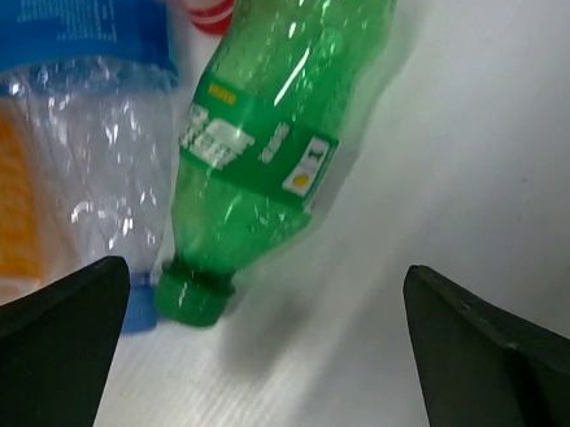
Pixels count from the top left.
| the surface at 252,62 depth value | 0.178 m. |
| the surface at 420,313 depth value | 0.134 m. |
| the surface at 156,95 depth value | 0.220 m. |
| the surface at 85,361 depth value | 0.122 m. |
| the surface at 77,310 depth value | 0.117 m. |
| the surface at 525,83 depth value | 0.221 m. |
| the surface at 177,401 depth from viewpoint | 0.222 m. |
| real distance the surface at 420,313 to the surface at 525,83 | 0.139 m. |
